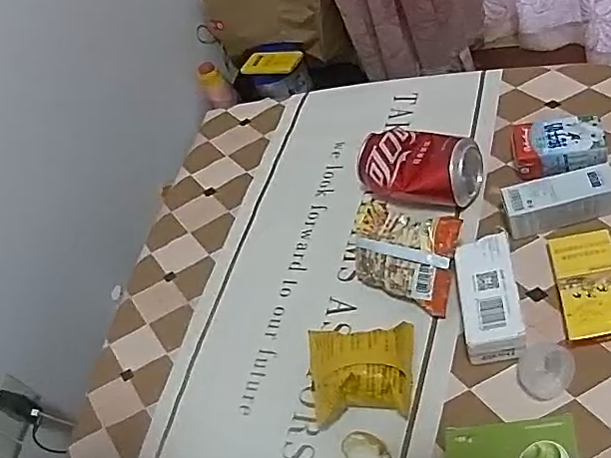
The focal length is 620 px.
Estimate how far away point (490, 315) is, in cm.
45.5
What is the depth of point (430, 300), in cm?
50.3
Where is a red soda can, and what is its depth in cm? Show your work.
Location: (404, 164)
Edge pixels: (359, 158), (483, 177)
Apparent size = sqrt((483 - 359)^2 + (177 - 158)^2) = 125 px
True size: about 11.7 cm
Distance = focal length * true size / apparent size = 620 * 11.7 / 125 = 58.0 cm
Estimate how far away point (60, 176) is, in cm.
97.5
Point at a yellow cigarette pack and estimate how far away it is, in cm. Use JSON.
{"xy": [593, 290], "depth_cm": 46.2}
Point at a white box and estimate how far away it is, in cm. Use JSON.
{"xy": [487, 290], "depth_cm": 46.8}
